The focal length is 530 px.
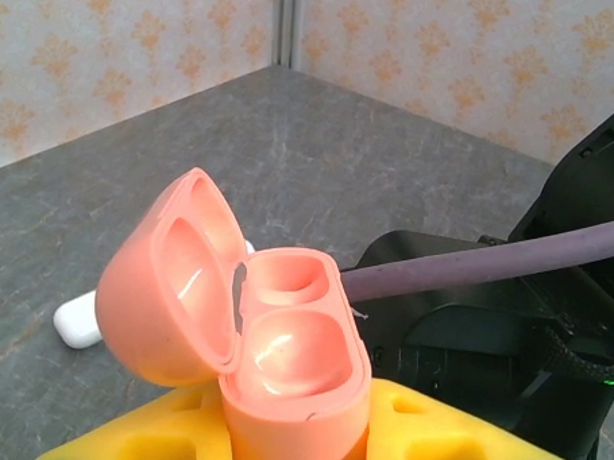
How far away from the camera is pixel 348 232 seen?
0.552 m

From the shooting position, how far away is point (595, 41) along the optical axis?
2.154ft

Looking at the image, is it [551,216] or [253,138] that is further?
[253,138]

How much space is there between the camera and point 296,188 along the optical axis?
610mm

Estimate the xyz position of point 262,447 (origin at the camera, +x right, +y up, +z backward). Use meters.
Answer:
(-0.006, -0.027, -0.067)

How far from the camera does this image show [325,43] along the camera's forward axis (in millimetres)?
902

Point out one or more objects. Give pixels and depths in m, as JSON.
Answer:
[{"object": "salmon-pink charging case", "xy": [289, 406], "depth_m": 0.067}]

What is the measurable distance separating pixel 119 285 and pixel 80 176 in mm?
588

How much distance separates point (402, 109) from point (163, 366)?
0.785 meters

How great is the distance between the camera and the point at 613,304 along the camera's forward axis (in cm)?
18.3

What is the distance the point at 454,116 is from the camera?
0.817m

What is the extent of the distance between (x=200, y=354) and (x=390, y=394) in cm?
3.2

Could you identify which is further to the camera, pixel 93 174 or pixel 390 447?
pixel 93 174

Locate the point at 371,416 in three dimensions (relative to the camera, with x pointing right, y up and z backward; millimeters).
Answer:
(9, -26, -74)

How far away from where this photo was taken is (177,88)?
0.801 m

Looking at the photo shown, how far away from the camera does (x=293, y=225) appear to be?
55.4cm

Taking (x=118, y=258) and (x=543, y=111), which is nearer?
(x=118, y=258)

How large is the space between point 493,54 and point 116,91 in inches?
20.72
